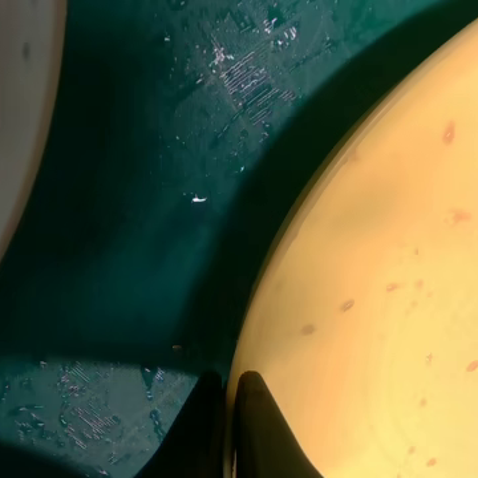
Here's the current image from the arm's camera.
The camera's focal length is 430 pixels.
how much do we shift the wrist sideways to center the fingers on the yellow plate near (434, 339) Maybe 5.3 cm right.
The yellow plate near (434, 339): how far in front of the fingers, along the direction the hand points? 1.6 cm or so.
